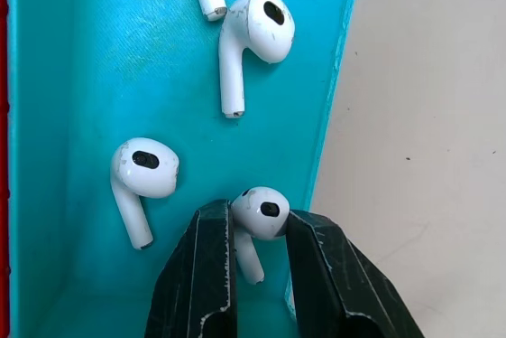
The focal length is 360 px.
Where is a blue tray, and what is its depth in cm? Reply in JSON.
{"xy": [115, 58], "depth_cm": 9.7}
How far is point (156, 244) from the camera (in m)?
0.111
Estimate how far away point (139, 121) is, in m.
0.102
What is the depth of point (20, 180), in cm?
7.5
